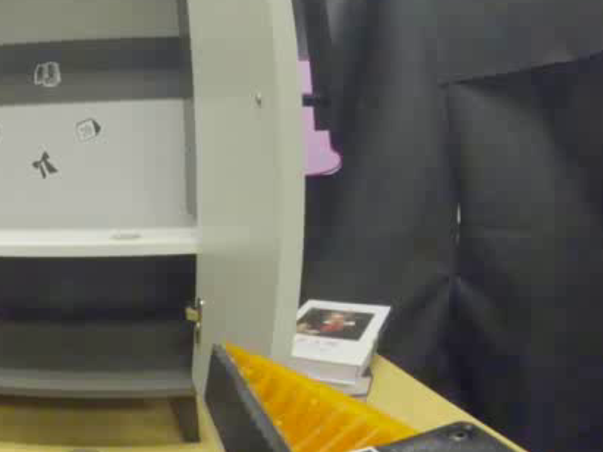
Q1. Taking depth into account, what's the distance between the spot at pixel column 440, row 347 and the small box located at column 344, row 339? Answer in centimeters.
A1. roughly 73.3 cm

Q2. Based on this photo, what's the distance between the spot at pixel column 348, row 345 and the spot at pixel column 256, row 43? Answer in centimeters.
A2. roughly 59.0 cm

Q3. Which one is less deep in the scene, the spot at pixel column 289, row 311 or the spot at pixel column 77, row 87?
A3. the spot at pixel column 289, row 311

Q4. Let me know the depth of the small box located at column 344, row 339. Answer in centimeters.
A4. roughly 76.9 cm

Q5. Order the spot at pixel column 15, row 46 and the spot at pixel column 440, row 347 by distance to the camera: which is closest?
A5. the spot at pixel column 15, row 46

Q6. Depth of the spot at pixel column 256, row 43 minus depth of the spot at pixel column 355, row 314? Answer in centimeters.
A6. roughly -62.1 cm

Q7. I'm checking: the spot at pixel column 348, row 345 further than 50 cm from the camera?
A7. yes

